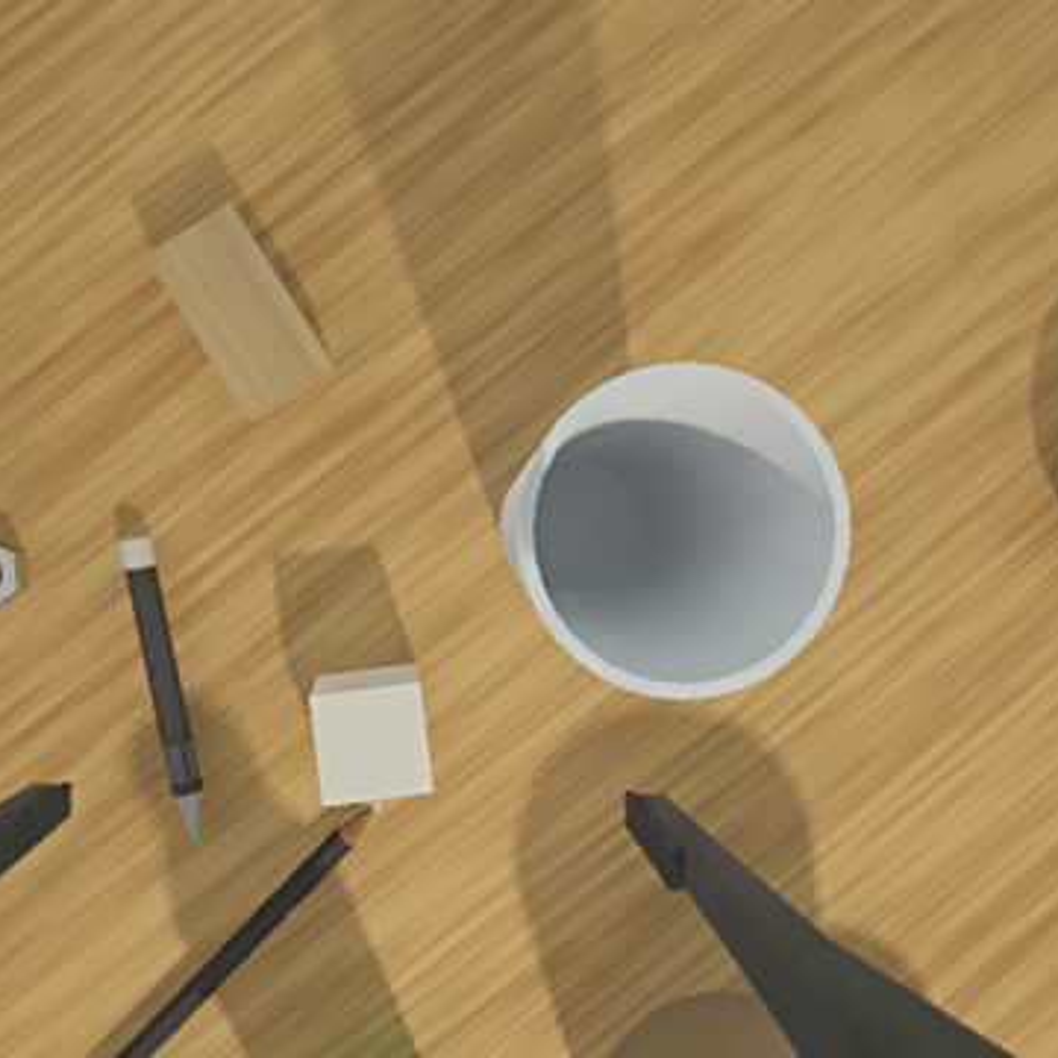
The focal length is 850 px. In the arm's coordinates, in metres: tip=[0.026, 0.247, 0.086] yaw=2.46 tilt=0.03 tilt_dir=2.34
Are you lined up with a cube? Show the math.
Cube: at (371, 736)
Where the gripper would land: (366, 667)
Offset right in the image ≈ 0.003 m
Offset up in the image ≈ -0.015 m
Image right, in the arm's axes = (cos(yaw), sin(yaw)) = (cos(2.46), sin(2.46)) = (-0.777, 0.630)
Image up, in the arm's axes = (-sin(yaw), cos(yaw)) = (-0.630, -0.777)
Move = offset right × image right + offset up × image up = 0.003 × (-0.777, 0.630) + (-0.015) × (-0.630, -0.777) = (0.007, 0.014) m
Target = tip + move = (0.026, 0.247) + (0.007, 0.014) = (0.033, 0.261) m
Length of the move = √(0.007² + 0.014²) = 0.016 m
Lined up (within 0.02 m)? 0.016 < 0.02, so yes
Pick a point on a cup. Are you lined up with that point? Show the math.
Cup: at (680, 530)
Where the gripper would land: (366, 667)
Offset right in the image ≈ 0.089 m
Offset up in the image ≈ 0.045 m
Image right, in the arm's axes = (cos(yaw), sin(yaw)) = (cos(2.46), sin(2.46)) = (-0.777, 0.630)
Image up, in the arm's axes = (-sin(yaw), cos(yaw)) = (-0.630, -0.777)
Move = offset right × image right + offset up × image up = 0.089 × (-0.777, 0.630) + 0.045 × (-0.630, -0.777) = (-0.098, 0.021) m
Target = tip + move = (0.026, 0.247) + (-0.098, 0.021) = (-0.072, 0.268) m
Length of the move = √((-0.098)² + 0.021²) = 0.100 m
Lined up (within 0.02 m)? 0.100 ≥ 0.02, so no
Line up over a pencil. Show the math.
Pencil: at (248, 938)
Where the gripper would land: (366, 667)
Offset right in the image ≈ -0.034 m
Offset up in the image ≈ -0.083 m
Image right, in the arm's axes = (cos(yaw), sin(yaw)) = (cos(2.46), sin(2.46)) = (-0.777, 0.630)
Image up, in the arm's axes = (-sin(yaw), cos(yaw)) = (-0.630, -0.777)
Move = offset right × image right + offset up × image up = -0.034 × (-0.777, 0.630) + (-0.083) × (-0.630, -0.777) = (0.079, 0.043) m
Target = tip + move = (0.026, 0.247) + (0.079, 0.043) = (0.105, 0.290) m
Length of the move = √(0.079² + 0.043²) = 0.090 m
Lined up already (within 0.02 m)? 0.090 ≥ 0.02, so no
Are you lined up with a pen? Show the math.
Pen: at (163, 677)
Where the gripper would land: (366, 667)
Offset right in the image ≈ -0.061 m
Offset up in the image ≈ -0.002 m
Image right, in the arm's axes = (cos(yaw), sin(yaw)) = (cos(2.46), sin(2.46)) = (-0.777, 0.630)
Image up, in the arm's axes = (-sin(yaw), cos(yaw)) = (-0.630, -0.777)
Move = offset right × image right + offset up × image up = -0.061 × (-0.777, 0.630) + (-0.002) × (-0.630, -0.777) = (0.049, -0.037) m
Target = tip + move = (0.026, 0.247) + (0.049, -0.037) = (0.075, 0.210) m
Length of the move = √(0.049² + (-0.037)²) = 0.061 m
Lined up (within 0.02 m)? 0.061 ≥ 0.02, so no
